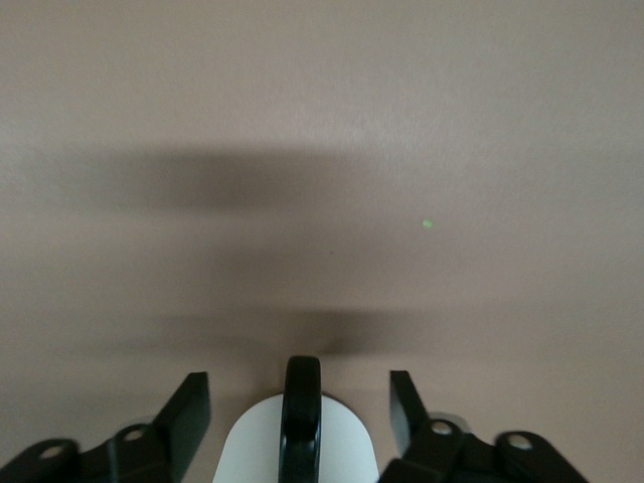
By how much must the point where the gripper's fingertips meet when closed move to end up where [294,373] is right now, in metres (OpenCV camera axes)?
(-0.003, -0.001, 0.012)

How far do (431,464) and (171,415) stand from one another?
7.9cm

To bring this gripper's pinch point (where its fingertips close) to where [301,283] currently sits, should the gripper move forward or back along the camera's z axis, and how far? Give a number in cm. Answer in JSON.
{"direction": "forward", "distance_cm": 4.8}

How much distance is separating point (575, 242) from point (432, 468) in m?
0.173

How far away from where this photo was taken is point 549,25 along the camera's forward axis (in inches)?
7.36

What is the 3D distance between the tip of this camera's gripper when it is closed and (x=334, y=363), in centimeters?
6.0

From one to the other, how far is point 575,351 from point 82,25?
1.017 ft

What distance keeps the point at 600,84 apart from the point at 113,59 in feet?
0.788

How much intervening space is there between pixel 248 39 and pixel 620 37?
0.593ft

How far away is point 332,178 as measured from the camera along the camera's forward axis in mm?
201

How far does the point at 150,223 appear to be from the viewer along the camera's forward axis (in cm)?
20.3

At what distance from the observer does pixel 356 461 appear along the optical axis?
19.7cm

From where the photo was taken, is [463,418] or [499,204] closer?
[499,204]

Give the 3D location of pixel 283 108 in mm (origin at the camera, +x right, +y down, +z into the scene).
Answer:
(-21, -67, 193)

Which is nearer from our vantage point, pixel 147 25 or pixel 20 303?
pixel 147 25

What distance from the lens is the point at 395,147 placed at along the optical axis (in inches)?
7.83

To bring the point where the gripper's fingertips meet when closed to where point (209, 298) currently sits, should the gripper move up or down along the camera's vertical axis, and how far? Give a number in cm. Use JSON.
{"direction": "up", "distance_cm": 3.0}

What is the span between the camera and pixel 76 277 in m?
0.208

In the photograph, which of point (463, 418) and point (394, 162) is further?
point (463, 418)

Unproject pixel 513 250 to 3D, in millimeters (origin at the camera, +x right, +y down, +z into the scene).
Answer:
(103, 4, 210)

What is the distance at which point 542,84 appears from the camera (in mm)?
193

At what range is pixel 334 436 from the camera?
0.656ft

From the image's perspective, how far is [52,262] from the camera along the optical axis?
20.6 centimetres

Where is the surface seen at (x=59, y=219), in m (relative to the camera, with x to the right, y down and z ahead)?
(-0.138, -0.012, 0.201)

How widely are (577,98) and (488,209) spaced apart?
0.228 ft
